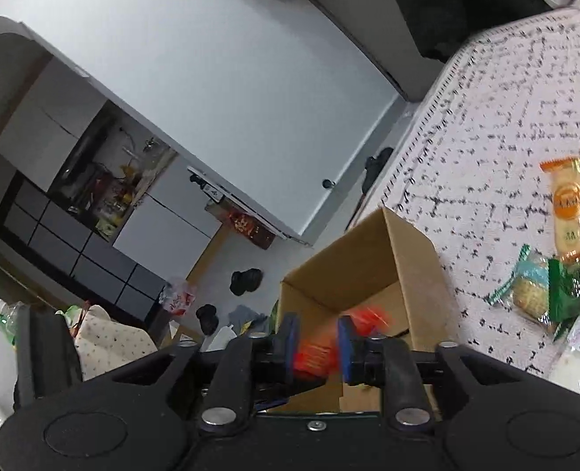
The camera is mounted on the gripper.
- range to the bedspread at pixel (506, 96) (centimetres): 35
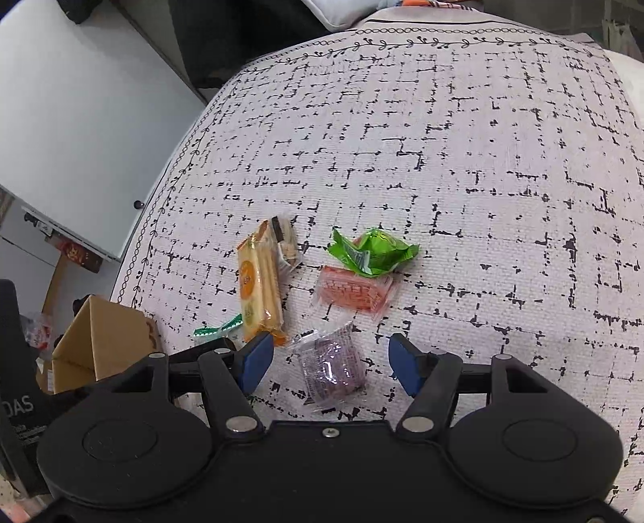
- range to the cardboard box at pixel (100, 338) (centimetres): 22
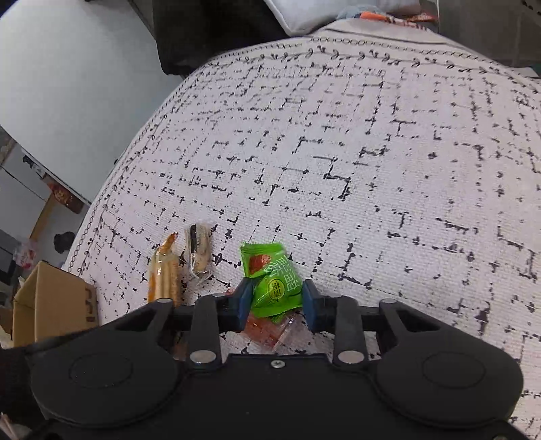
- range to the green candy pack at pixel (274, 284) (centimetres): 14
